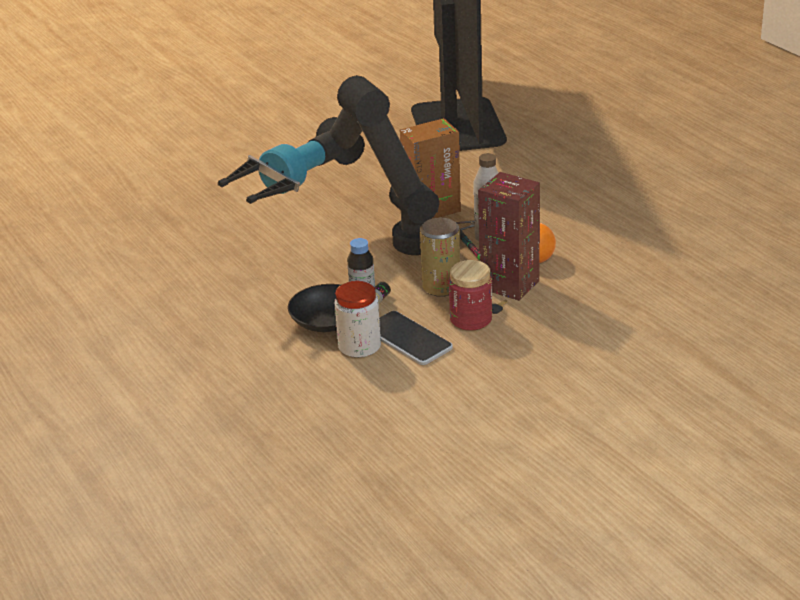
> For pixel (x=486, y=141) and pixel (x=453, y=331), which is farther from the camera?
pixel (x=486, y=141)
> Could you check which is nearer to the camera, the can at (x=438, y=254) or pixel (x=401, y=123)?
can at (x=438, y=254)
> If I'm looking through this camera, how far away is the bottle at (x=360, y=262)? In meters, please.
2.46
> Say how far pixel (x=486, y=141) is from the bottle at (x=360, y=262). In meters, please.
0.60
